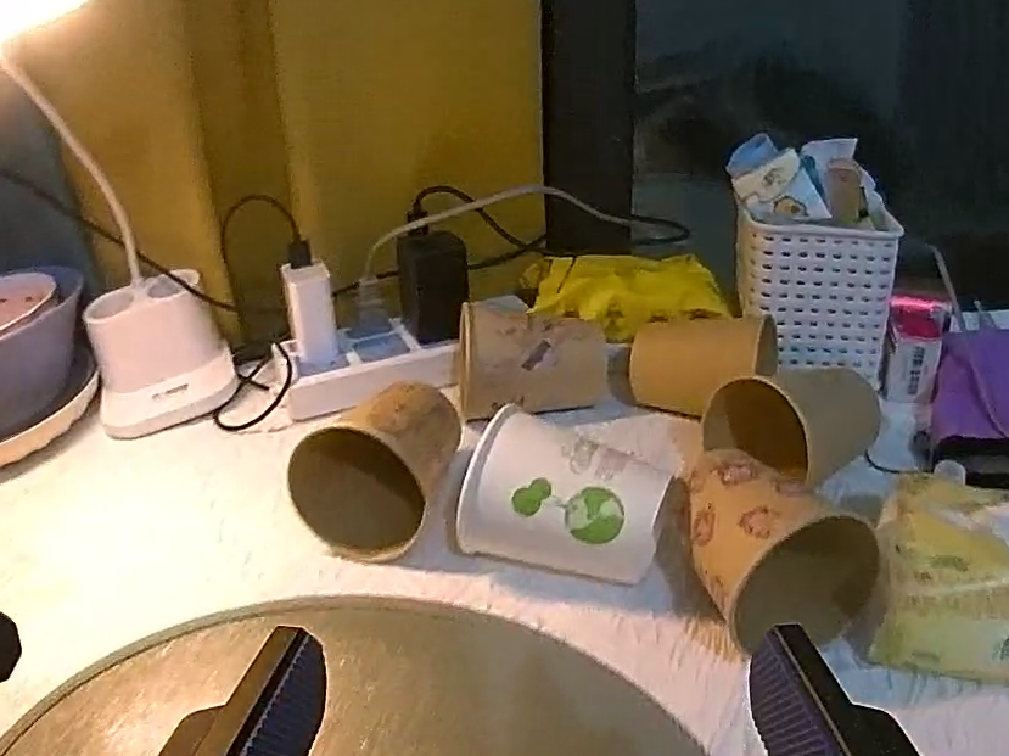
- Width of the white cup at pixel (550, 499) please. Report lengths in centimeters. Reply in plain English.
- The white cup at pixel (550, 499) has a width of 8.2 cm.
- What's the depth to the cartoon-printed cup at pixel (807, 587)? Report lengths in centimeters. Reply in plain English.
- The cartoon-printed cup at pixel (807, 587) has a depth from the camera of 30.5 cm.
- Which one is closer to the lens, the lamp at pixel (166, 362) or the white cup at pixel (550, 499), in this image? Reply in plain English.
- The lamp at pixel (166, 362) and the white cup at pixel (550, 499) differ in depth, and the closer of them is the white cup.
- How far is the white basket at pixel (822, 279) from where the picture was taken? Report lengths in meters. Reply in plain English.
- Measured from the camera, the white basket at pixel (822, 279) is 0.428 m away.
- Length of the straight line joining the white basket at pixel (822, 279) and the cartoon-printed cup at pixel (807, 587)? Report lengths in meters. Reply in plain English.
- A straight line from the white basket at pixel (822, 279) to the cartoon-printed cup at pixel (807, 587) would be 0.210 m long.
